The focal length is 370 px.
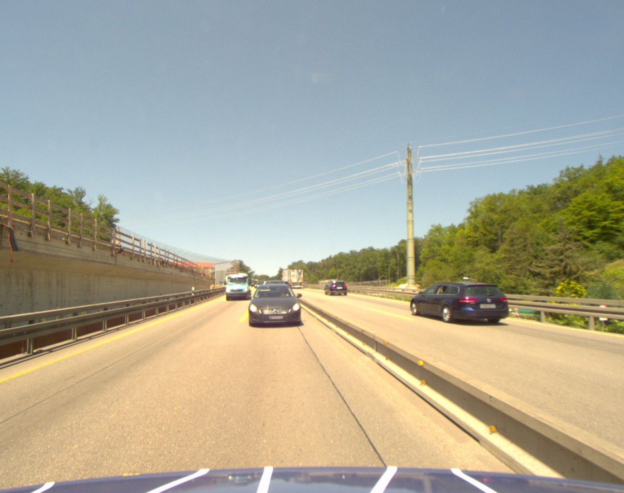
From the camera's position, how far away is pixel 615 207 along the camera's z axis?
255 ft

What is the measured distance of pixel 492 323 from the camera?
10.9 meters

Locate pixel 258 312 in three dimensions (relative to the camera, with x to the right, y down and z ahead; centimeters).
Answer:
(-184, 221, 1176)

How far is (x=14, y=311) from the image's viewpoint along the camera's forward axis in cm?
1312

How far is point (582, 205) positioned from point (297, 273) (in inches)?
2222

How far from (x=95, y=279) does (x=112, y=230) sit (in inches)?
123

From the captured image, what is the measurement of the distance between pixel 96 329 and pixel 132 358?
240 inches

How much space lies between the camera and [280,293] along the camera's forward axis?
14.6 meters

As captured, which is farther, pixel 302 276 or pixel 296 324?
pixel 302 276

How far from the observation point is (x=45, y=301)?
1526 cm

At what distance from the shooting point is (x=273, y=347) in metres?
8.88

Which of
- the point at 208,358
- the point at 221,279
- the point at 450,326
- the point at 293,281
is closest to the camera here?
the point at 208,358

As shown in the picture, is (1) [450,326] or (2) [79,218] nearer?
(1) [450,326]

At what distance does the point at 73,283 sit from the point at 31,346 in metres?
11.8

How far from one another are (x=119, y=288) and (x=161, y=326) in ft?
42.3

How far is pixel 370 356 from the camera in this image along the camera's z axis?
284 inches

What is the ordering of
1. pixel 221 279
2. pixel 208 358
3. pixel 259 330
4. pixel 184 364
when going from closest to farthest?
pixel 184 364, pixel 208 358, pixel 259 330, pixel 221 279

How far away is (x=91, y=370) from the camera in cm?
650

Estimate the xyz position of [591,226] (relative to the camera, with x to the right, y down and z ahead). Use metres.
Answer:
(53.28, -3.11, 79.06)

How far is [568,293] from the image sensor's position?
4106 cm

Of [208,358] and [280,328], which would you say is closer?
[208,358]

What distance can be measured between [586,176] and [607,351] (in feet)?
314

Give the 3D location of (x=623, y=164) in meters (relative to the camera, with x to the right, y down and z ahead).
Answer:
(61.97, -15.78, 84.64)
